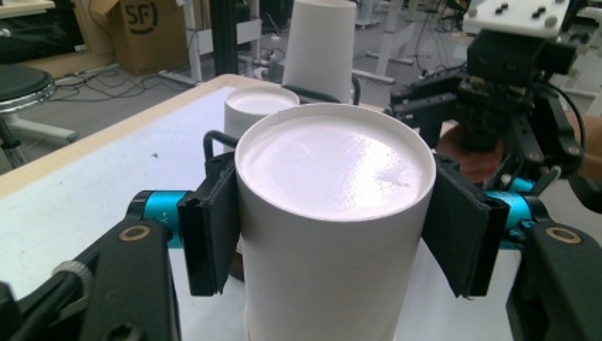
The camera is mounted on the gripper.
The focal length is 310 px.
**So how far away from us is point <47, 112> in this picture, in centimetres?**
176.7

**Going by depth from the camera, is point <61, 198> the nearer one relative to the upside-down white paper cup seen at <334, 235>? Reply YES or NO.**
NO

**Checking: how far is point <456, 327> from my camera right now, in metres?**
0.244

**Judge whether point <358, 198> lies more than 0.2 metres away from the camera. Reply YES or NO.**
NO

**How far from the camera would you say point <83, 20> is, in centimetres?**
220.5

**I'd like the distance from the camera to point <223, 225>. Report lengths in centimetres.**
8.2

